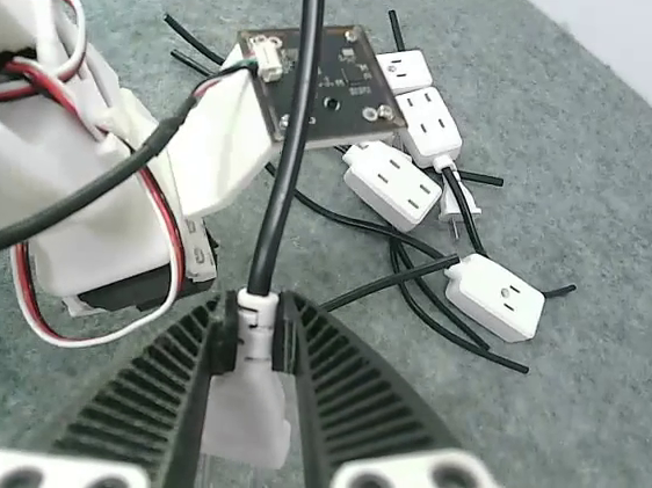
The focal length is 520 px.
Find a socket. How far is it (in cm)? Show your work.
Location: (391, 180)
Edges: (367, 204), (410, 159)
Size in pixels = √((410 - 367)² + (204 - 159)²) = 62 px
Physical size ≈ 3.6 cm
Distance from the camera = focal length · physical size / size in pixels = 520 · 3.6 / 62 = 30.2 cm
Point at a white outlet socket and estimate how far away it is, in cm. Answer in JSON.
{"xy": [247, 397], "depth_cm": 12.9}
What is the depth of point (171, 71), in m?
0.324
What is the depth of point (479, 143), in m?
0.355
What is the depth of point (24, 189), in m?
0.123
